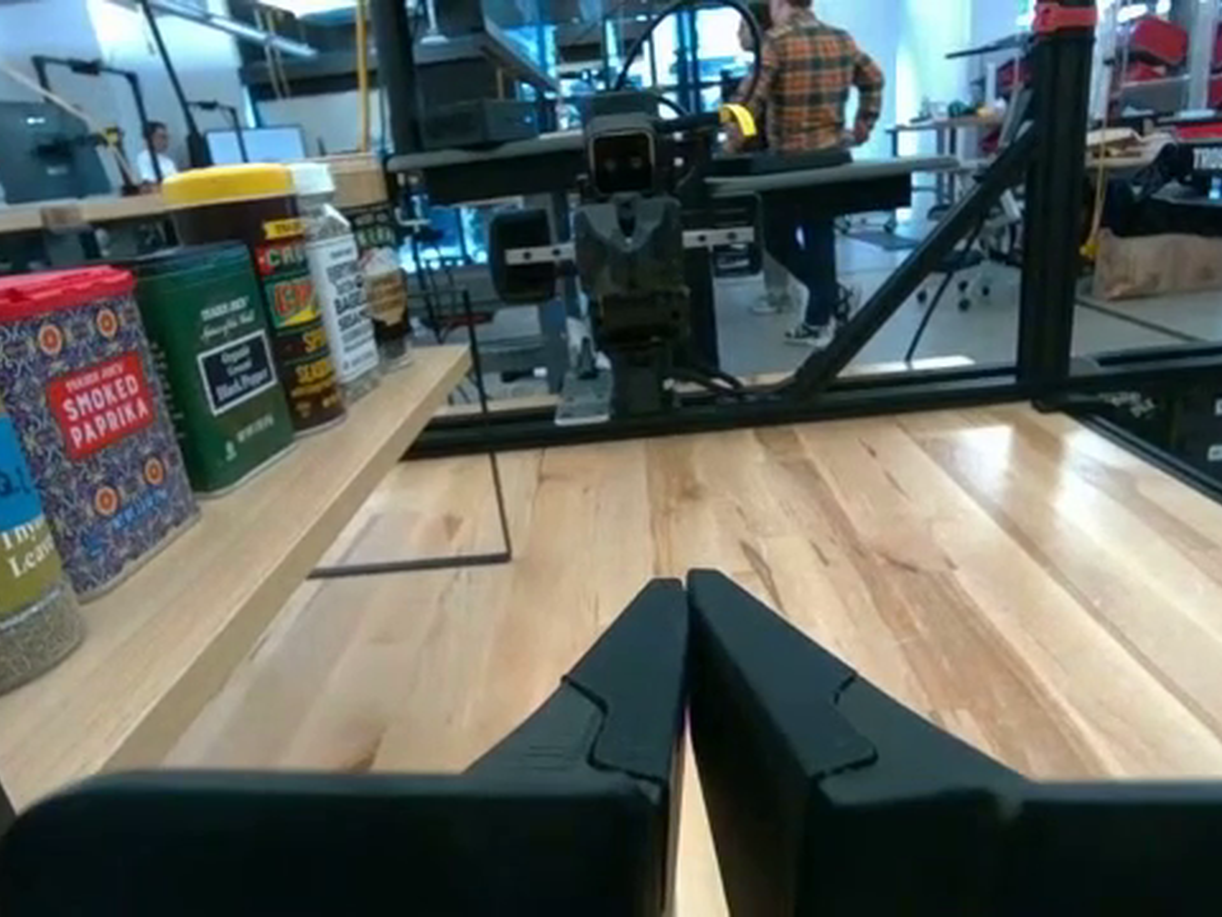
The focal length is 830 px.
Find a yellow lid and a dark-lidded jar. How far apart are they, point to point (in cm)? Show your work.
Yellow lid: pixel (230, 182), depth ≈ 32.6 cm
Dark-lidded jar: pixel (194, 278), depth ≈ 28.0 cm
Difference in the image plane ≈ 5.0 cm
Depth difference = 32.6 − 28.0 = 4.6 cm
Straight-line distance = √(difference in the image plane² + depth difference²) = √(5.0² + 4.6²) = 6.8 cm
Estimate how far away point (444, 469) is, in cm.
71.3
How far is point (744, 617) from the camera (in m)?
0.090
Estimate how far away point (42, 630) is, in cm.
19.0
